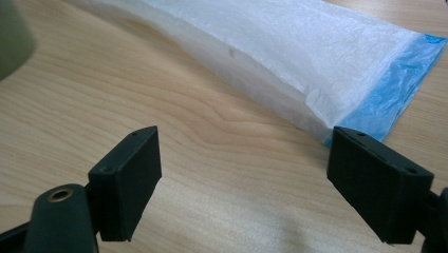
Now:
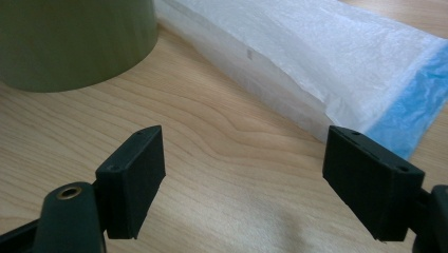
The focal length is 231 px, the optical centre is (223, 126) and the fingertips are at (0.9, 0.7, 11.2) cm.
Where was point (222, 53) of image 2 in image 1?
[206, 52]
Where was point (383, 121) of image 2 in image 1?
[360, 109]
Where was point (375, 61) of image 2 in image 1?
[353, 54]
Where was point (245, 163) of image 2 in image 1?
[232, 150]
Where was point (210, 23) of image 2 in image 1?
[192, 27]
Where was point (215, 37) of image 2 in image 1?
[198, 38]
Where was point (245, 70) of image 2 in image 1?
[229, 66]
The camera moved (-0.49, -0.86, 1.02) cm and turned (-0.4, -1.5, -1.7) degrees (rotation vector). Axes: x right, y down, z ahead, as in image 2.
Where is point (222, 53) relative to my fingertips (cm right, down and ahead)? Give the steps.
Same point in image 1: (206, 52)
Lens distortion: small
With the camera's turn undone = (206, 52) rotated by (0.4, 1.5, 1.7) degrees = (214, 50)
Parallax in x = 214 - 222 = -8 px, too small to triangulate
Estimated depth: about 23.2 cm
Right of the camera = (x - centre x) * depth / focal length = (222 - 223) * 23.2 / 231 = -0.1 cm
Down from the camera = (y - centre y) * depth / focal length = (53 - 126) * 23.2 / 231 = -7.3 cm
Offset = (right, down, depth) - fingertips = (-0.1, -7.3, 23.2) - (0.9, 0.7, 11.2) = (-1.0, -8.0, 12.0) cm
Between the fingers? no
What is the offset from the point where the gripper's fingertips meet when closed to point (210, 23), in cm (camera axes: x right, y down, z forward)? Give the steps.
Same point in image 1: (192, 27)
Lens distortion: small
With the camera's turn undone = (192, 27) rotated by (0.4, 1.5, 1.7) degrees = (201, 25)
Parallax in x = 201 - 210 = -9 px, too small to triangulate
Estimated depth: about 27.5 cm
Right of the camera = (x - centre x) * depth / focal length = (210 - 223) * 27.5 / 231 = -1.5 cm
Down from the camera = (y - centre y) * depth / focal length = (23 - 126) * 27.5 / 231 = -12.3 cm
Offset = (right, down, depth) - fingertips = (-1.5, -12.3, 27.5) - (0.9, 0.7, 11.2) = (-2.4, -13.0, 16.3) cm
Between the fingers? no
